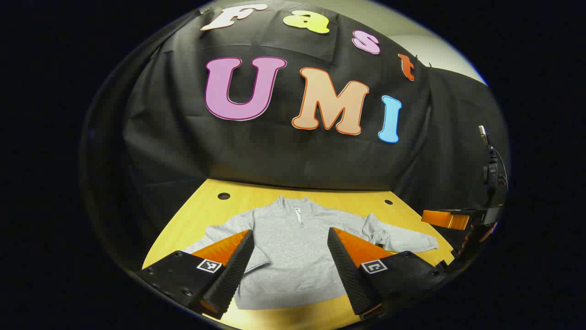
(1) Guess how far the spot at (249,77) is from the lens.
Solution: 0.402 meters
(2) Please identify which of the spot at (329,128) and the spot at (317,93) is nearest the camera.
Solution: the spot at (317,93)
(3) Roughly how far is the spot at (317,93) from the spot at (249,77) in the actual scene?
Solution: 0.248 meters
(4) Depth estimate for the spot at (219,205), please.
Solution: 0.449 meters
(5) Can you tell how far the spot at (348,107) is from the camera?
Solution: 0.470 meters
